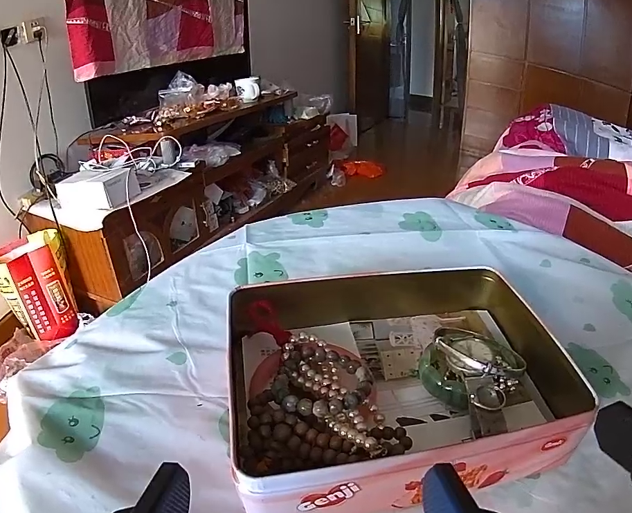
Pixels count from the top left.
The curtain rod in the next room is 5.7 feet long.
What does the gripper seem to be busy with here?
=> Probably handling or sorting jewelry
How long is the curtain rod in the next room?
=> 5.7 feet
Tell me the distance from the camera to the pink tin near (411, 484).
=> About 17.3 cm from the camera.
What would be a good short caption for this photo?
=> Jewelry tin in a bedroom
Tell me the distance from the camera to the table near (134, 367).
=> It's about 26.3 cm away.
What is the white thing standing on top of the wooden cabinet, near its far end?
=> It is a white mug.
